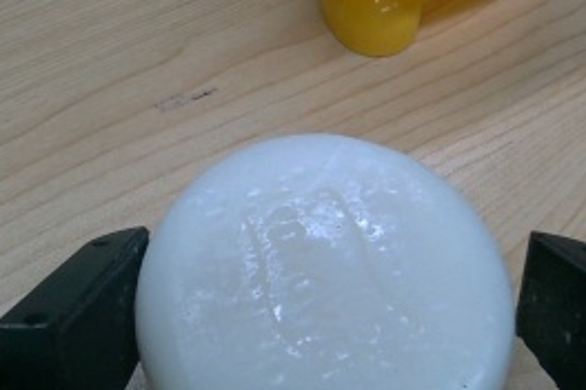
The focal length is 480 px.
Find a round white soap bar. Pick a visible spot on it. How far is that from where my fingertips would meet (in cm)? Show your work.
Where the fingertips would meet: pixel (329, 262), depth ≈ 11.4 cm
Round white soap bar: pixel (325, 311), depth ≈ 7.1 cm
Ahead = object depth - fingertip depth = 7.1 - 11.4 = -4.3 cm
Right of the fingertips ≈ -0.4 cm
Down from the fingertips ≈ 0.4 cm
Total distance = √(ahead² + right² + down²) = √((-4.3)² + (-0.4)² + 0.4²) = 4.3 cm
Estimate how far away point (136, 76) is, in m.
0.149
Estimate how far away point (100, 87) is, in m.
0.147
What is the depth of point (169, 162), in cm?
13.4
